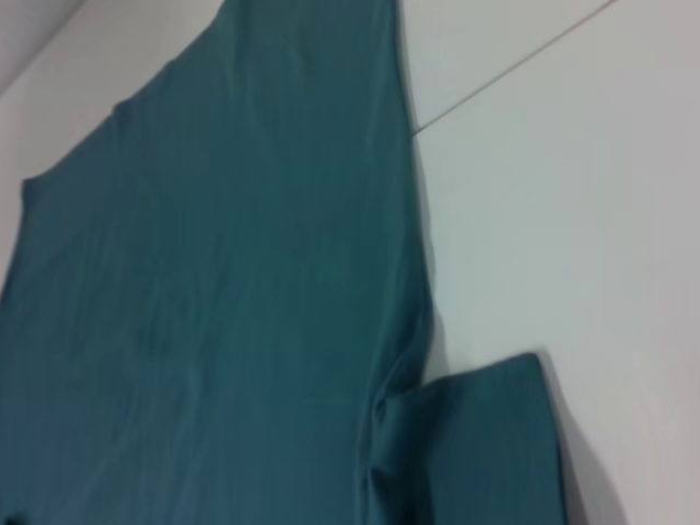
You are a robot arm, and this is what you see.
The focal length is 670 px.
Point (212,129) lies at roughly 55 centimetres from the camera.
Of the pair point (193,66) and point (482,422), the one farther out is point (193,66).
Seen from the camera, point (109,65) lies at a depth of 78 centimetres.
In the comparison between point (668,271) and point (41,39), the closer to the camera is point (668,271).
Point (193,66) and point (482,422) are 47 centimetres apart.
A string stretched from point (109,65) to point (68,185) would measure 16 centimetres.
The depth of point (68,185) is 72 centimetres.
